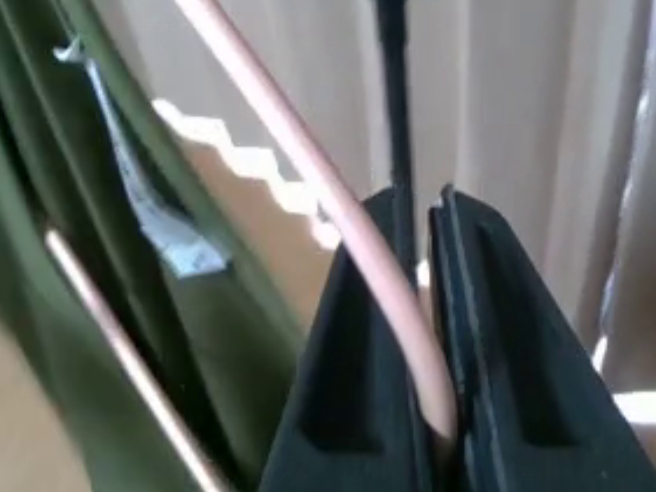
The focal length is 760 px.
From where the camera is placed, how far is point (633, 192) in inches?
33.98

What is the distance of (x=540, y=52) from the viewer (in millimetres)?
777

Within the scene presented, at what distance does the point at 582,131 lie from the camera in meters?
0.853

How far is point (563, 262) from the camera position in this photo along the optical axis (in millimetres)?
1027

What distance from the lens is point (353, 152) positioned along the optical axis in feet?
3.845

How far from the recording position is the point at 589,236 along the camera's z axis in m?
0.961

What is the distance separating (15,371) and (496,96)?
104.6 centimetres

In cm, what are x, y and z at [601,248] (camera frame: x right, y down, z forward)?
(35.3, 0.3, 96.0)

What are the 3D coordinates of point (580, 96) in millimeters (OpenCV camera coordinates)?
(278, -164, 820)

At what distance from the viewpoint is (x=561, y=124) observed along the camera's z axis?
2.813 feet

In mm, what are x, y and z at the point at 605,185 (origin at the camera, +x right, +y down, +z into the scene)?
(331, -72, 883)

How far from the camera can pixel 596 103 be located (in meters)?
0.818

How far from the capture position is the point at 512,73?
82.2 centimetres

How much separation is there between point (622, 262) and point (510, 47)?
0.340 meters
